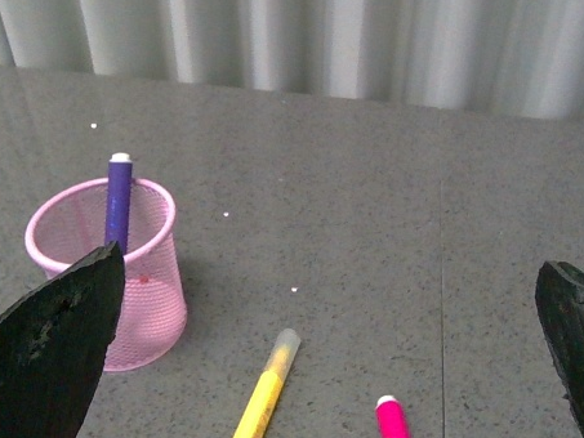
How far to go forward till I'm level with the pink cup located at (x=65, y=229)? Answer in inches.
Close to 7.5in.
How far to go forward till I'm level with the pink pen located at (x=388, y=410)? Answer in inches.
Close to 4.2in.
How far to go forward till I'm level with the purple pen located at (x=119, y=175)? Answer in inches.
Close to 8.1in.
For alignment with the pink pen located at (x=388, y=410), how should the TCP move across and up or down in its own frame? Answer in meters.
The sideways and vertical offset from the gripper's axis to the pink pen located at (x=388, y=410) is 0.049m to the right and 0.207m down.
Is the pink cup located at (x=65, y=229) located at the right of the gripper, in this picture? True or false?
False.
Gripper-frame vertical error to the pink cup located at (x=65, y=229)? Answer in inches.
In the end effector's frame, the vertical correction needed to align with the pink cup located at (x=65, y=229) is 5.6in down.
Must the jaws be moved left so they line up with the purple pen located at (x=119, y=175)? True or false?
True.
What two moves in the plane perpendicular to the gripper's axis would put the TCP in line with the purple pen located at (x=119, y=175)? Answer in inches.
It's 4.7in to the left and 4.3in down in the gripper's frame.
